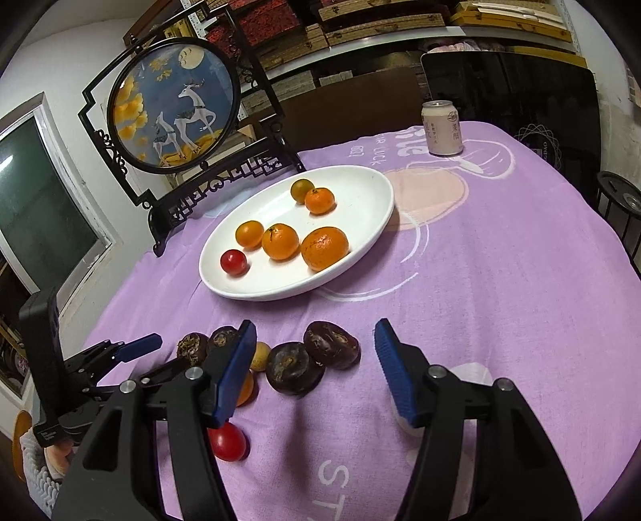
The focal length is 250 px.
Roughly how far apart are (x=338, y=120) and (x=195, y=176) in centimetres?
77.6

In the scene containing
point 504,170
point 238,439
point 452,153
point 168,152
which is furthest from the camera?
point 168,152

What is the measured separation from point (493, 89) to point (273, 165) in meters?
2.492

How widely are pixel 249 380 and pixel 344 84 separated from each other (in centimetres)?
112.8

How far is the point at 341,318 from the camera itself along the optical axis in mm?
202

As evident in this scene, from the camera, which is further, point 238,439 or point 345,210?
point 345,210

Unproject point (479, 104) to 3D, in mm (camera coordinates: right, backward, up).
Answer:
(1634, -1698, 1585)

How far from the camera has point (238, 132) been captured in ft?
3.529

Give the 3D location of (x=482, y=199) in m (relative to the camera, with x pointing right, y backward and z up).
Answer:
(0.192, -0.234, 0.072)

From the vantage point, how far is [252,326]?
113 millimetres

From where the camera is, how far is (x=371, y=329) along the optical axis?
18.3cm

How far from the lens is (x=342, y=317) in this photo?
202mm

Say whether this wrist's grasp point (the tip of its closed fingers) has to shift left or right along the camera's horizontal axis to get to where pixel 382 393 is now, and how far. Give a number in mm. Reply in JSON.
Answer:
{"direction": "right", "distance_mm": 42}

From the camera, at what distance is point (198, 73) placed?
338 millimetres

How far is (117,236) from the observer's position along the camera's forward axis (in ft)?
3.440

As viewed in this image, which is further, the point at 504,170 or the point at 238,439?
the point at 504,170

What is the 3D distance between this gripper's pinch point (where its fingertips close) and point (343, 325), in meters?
0.071

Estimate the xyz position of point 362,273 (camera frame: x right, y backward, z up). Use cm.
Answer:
(4.2, -23.0, -1.1)

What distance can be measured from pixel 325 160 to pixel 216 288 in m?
0.380

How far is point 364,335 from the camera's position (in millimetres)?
182

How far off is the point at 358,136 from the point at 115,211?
1.351 m

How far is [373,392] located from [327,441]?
0.150 feet

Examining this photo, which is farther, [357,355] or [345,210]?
[345,210]

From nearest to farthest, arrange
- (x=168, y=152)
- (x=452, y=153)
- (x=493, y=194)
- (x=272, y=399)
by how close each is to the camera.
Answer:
(x=272, y=399), (x=493, y=194), (x=452, y=153), (x=168, y=152)

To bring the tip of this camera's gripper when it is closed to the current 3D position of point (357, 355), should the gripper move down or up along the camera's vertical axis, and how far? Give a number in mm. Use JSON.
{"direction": "down", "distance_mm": 28}

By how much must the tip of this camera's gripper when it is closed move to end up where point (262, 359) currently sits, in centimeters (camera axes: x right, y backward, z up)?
(-4.4, -4.8, -3.9)

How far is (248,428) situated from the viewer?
15.1cm
